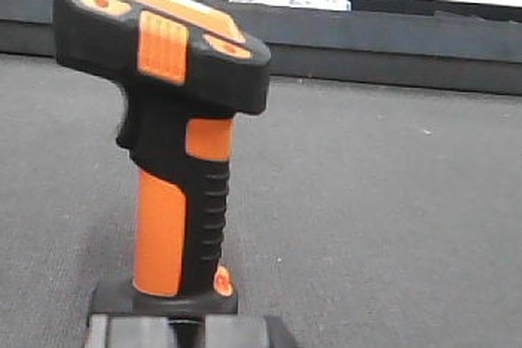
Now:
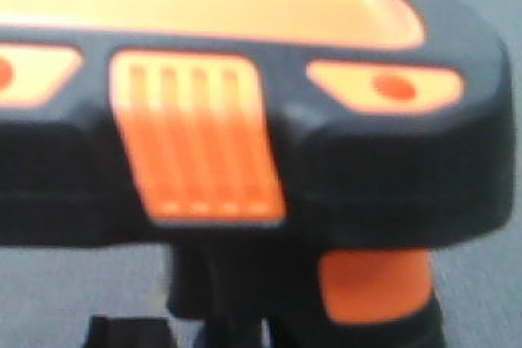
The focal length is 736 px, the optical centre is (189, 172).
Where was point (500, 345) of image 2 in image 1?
[261, 272]
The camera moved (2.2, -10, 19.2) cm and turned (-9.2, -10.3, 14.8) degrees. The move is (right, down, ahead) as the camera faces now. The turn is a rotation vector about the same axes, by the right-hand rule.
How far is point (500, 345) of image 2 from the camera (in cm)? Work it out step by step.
In image 1: (261, 272)
Lens distortion: small
Corrected for the turn = (261, 272) rotated by (9.2, 10.3, -14.8) degrees = (405, 116)
Parallax in y = 116 − 345 = -229 px
Pixels from centre = 116 − 172 = -56 px
Depth = (focal length × move down − pixels from centre × move ahead) ÷ parallax = (736 × (-10) − (-56) × 19.2) ÷ (-229) = (-7360 − (-1075.2)) ÷ (-229) = -6284.8 ÷ (-229) = 27.4 cm
